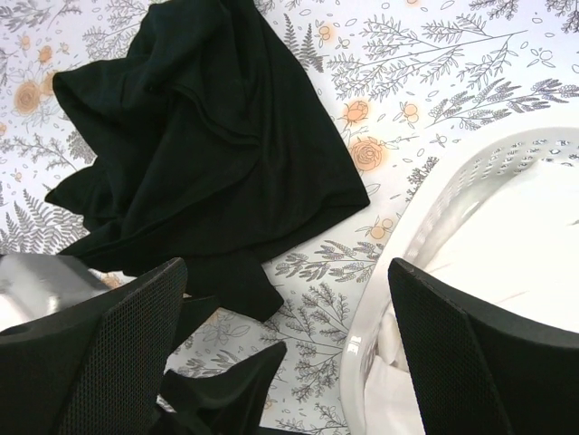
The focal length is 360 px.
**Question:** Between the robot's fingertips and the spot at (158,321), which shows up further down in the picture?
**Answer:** the spot at (158,321)

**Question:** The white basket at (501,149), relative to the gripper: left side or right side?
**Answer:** right

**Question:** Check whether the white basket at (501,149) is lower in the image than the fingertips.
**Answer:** no

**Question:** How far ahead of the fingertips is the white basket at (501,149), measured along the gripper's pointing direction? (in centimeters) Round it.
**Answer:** 9

